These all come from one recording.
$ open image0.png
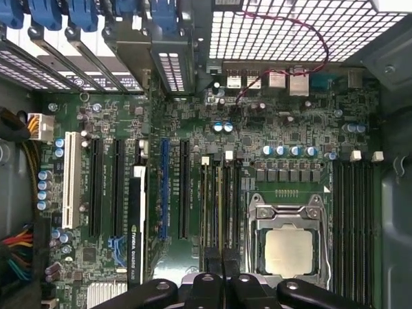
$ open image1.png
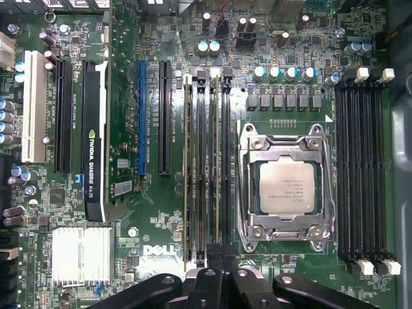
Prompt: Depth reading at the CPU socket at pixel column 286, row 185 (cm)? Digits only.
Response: 19.9

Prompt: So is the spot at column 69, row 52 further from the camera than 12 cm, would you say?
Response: Yes.

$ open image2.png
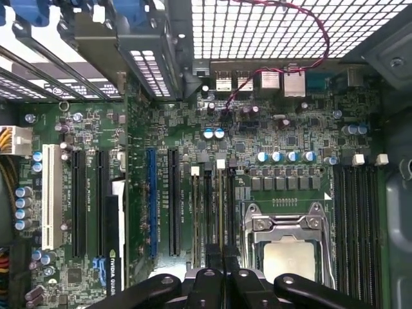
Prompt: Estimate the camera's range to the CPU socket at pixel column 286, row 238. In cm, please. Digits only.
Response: 21.4

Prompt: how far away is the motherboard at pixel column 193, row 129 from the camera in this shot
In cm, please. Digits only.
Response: 22.4

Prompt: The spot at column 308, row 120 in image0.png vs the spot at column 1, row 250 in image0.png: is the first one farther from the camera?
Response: Yes.

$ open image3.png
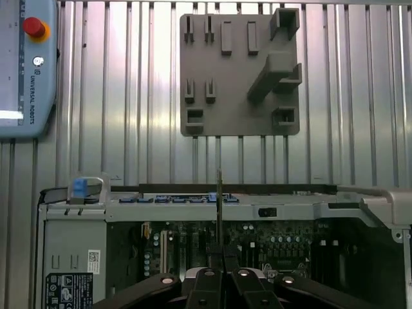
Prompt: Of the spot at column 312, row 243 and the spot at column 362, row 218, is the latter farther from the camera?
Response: No.

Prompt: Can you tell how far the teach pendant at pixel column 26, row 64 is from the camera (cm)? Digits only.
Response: 41.3

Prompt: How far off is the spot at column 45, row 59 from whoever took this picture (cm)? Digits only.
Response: 41.4

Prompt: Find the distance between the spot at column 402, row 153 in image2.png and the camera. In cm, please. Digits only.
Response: 20.8

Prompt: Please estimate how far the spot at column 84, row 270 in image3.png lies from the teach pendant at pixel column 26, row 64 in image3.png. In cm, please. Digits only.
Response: 35.0

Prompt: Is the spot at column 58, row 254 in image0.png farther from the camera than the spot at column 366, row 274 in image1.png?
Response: Yes.

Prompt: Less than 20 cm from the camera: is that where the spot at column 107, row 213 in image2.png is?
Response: Yes.

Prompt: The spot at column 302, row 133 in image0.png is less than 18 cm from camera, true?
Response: No.

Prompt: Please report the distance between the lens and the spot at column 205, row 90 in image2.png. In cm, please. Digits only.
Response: 21.4

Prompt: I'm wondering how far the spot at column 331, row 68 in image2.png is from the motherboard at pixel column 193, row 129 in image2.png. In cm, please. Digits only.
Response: 12.3

